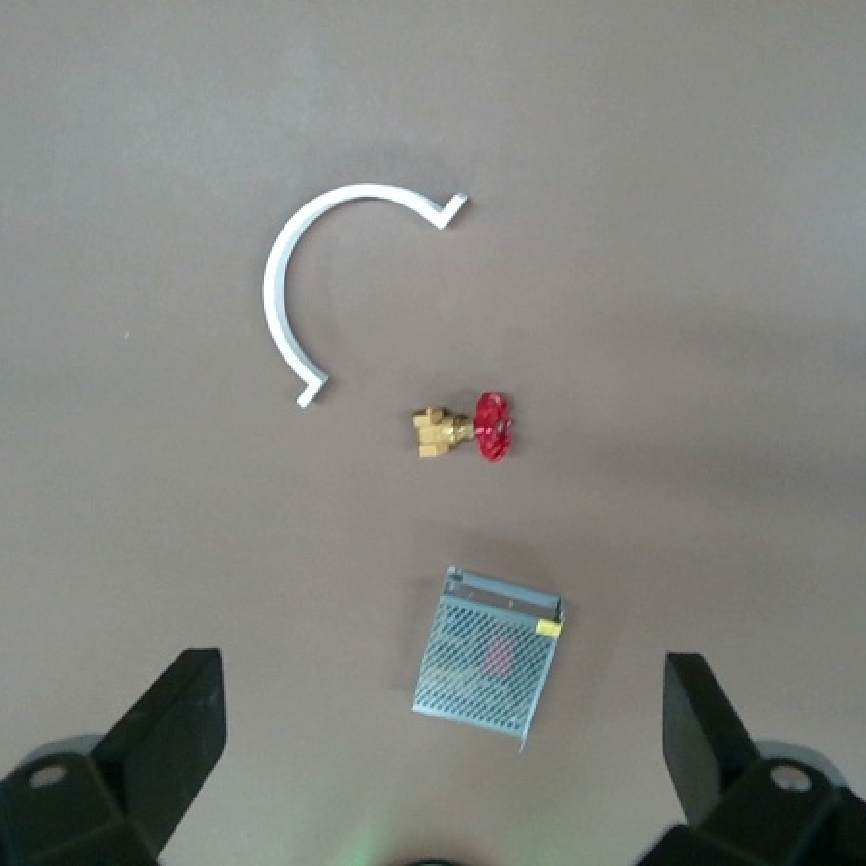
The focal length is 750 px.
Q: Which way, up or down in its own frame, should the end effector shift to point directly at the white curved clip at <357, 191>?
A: Up.
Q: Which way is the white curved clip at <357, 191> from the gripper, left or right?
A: Left.
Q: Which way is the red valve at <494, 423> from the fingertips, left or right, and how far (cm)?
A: Right 1.3 cm.
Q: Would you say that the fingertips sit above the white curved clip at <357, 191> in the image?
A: No.
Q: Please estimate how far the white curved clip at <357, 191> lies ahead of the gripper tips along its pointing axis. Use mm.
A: 397 mm.
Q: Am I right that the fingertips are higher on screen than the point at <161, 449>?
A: No.
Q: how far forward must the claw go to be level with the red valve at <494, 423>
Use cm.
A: 39.2 cm.
